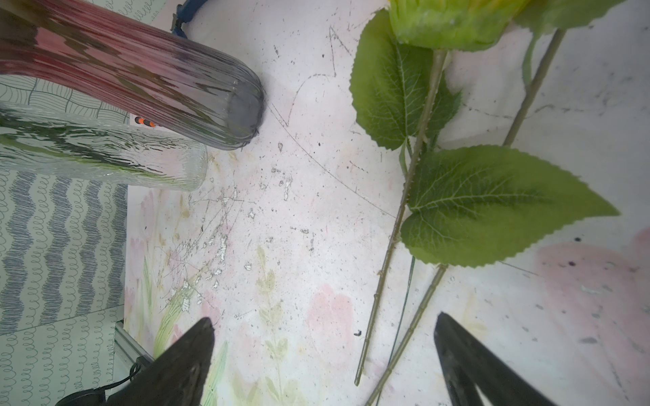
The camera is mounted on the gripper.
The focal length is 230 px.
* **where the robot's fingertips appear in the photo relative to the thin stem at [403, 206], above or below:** below
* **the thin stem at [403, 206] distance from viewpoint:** 6 inches
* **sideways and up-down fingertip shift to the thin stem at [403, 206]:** 2 inches right and 0 inches up
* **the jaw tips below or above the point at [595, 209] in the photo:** below
